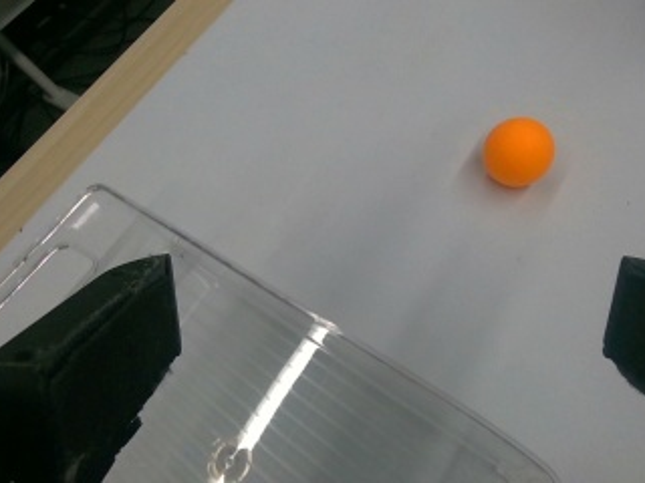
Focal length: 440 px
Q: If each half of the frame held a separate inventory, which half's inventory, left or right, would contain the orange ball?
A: right
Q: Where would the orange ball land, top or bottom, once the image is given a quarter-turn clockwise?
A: bottom
